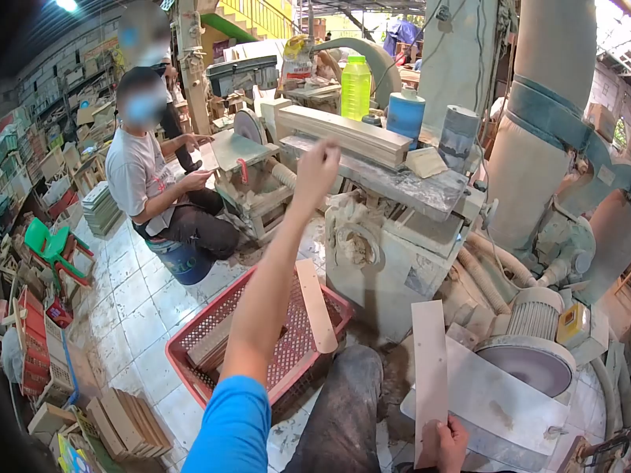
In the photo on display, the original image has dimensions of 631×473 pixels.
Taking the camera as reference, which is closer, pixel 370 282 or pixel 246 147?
pixel 370 282

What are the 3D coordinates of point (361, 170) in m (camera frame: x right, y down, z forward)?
(0.100, -0.146, 0.518)

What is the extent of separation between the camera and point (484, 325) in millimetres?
614

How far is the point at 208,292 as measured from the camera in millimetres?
1231

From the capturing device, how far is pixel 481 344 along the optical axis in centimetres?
42.5

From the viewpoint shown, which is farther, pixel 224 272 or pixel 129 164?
pixel 224 272

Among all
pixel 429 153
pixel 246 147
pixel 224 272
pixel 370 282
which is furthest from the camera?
pixel 224 272

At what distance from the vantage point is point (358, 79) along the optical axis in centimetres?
60.6

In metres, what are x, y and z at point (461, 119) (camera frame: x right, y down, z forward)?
(0.337, -0.280, 0.447)

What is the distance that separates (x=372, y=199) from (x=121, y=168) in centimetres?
88.3

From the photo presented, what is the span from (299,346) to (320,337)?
0.37 metres

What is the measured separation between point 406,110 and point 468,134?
17.1 centimetres

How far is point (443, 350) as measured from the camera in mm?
391

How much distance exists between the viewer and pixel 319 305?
78.5cm

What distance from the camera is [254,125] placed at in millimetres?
1051

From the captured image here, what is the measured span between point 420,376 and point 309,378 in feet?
1.80

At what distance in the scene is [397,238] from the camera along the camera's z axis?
2.061 ft

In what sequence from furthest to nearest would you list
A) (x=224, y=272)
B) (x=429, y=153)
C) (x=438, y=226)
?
(x=224, y=272) > (x=438, y=226) > (x=429, y=153)

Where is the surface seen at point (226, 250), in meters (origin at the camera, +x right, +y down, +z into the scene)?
(-0.400, 0.061, 1.037)

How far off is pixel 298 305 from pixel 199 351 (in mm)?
524

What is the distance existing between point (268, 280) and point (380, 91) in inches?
52.11

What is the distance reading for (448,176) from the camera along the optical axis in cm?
49.6
